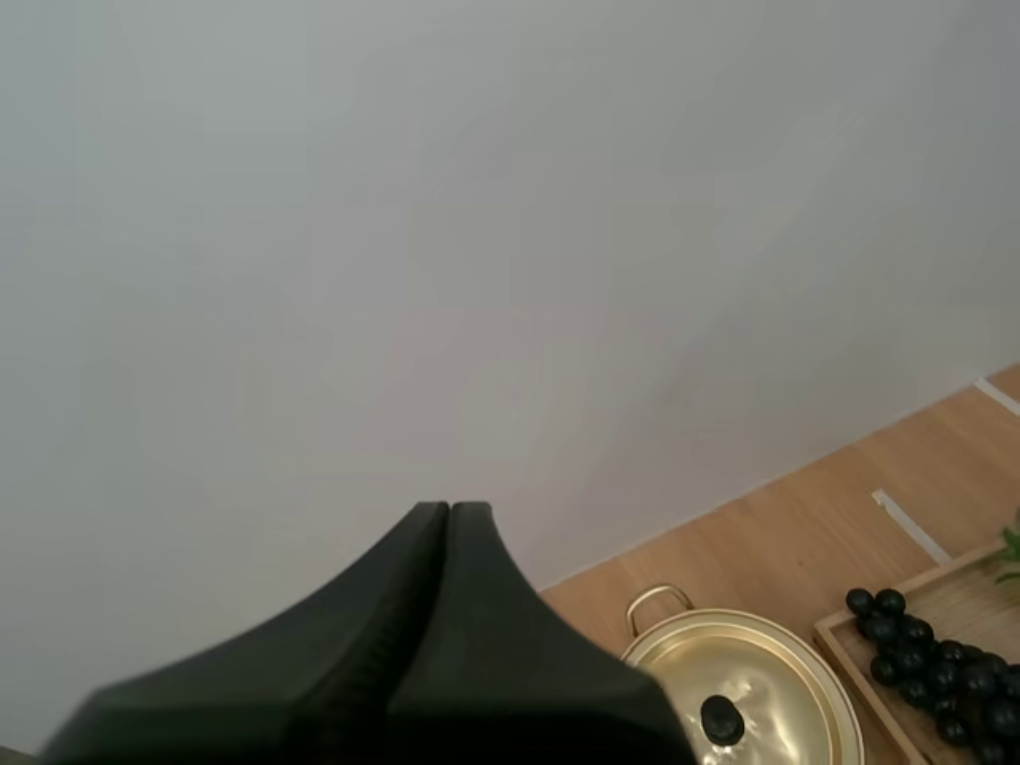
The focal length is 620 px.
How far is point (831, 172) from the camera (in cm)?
42.6
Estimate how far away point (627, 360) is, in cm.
47.4
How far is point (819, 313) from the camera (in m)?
0.504
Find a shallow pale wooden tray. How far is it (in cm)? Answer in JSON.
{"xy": [968, 609], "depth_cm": 47.9}
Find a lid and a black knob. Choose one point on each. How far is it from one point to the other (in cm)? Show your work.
Lid: at (756, 700), depth ≈ 42.7 cm
Black knob: at (721, 717), depth ≈ 40.2 cm
Difference across the image ≈ 3.2 cm
Depth difference = 42.7 − 40.2 = 2.5 cm
Total distance = √(difference across the image² + depth difference²) = √(3.2² + 2.5²) = 4.1 cm
